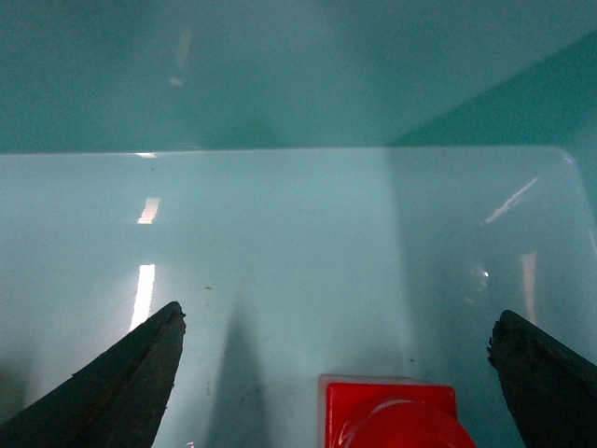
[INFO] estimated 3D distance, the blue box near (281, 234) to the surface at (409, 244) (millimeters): 47
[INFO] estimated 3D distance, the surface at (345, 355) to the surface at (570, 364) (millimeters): 63
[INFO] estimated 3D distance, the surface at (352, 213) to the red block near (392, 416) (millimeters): 81
